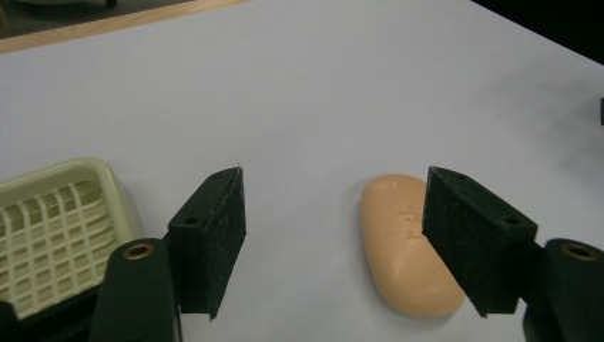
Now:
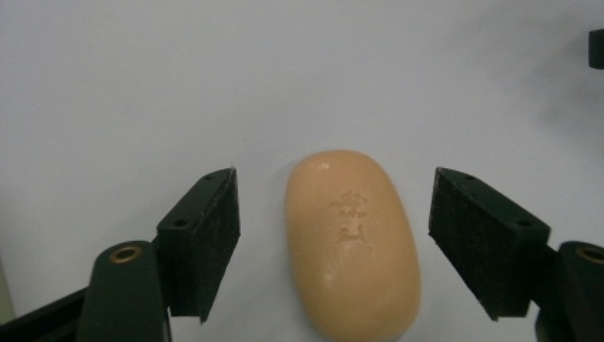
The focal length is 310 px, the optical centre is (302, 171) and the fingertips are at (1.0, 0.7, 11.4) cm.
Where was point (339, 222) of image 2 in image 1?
[406, 225]
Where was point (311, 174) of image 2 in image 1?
[381, 190]
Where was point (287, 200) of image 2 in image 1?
[361, 208]
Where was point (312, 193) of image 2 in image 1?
[384, 203]
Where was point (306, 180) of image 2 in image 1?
[378, 194]
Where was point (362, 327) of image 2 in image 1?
[425, 302]
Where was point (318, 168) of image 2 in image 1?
[387, 186]
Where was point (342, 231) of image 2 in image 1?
[409, 232]
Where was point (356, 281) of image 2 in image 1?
[421, 268]
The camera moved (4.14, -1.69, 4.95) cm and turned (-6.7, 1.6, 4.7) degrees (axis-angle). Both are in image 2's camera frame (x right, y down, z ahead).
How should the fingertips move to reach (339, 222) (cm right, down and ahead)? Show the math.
Match in image 1: (406, 225)
Lens distortion: small
With the camera's turn undone = (406, 225) rotated by (6.7, -1.6, -4.7) degrees = (398, 180)
Parallax in x = 398 - 339 = 59 px
Pixels from centre = 398 - 302 = 96 px
Depth = (focal length * move right - pixels from centre * move ahead) / parallax = (310 * 4.14 - 96 * 4.95) / 59 = (1283.4 - 475.2) / 59 = 808.2 / 59 = 13.7 cm
Right of the camera = (x - centre x) * depth / focal length = (339 - 302) * 13.7 / 310 = 1.6 cm
Down from the camera = (y - centre y) * depth / focal length = (222 - 171) * 13.7 / 310 = 2.3 cm
Offset = (right, down, depth) - fingertips = (1.6, 2.3, 13.7) - (1.0, 0.7, 11.4) = (0.6, 1.6, 2.3) cm
Between the fingers? no
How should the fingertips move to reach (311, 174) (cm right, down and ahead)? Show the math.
Match in image 1: (381, 190)
Lens distortion: small
With the camera's turn undone = (381, 190) rotated by (6.7, -1.6, -4.7) degrees = (372, 148)
Parallax in x = 372 - 311 = 61 px
Pixels from centre = 372 - 302 = 70 px
Depth = (focal length * move right - pixels from centre * move ahead) / parallax = (310 * 4.14 - 70 * 4.95) / 61 = (1283.4 - 346.5) / 61 = 936.9 / 61 = 15.4 cm
Right of the camera = (x - centre x) * depth / focal length = (311 - 302) * 15.4 / 310 = 0.4 cm
Down from the camera = (y - centre y) * depth / focal length = (174 - 171) * 15.4 / 310 = 0.1 cm
Offset = (right, down, depth) - fingertips = (0.4, 0.1, 15.4) - (1.0, 0.7, 11.4) = (-0.6, -0.6, 4.0) cm
Between the fingers? no
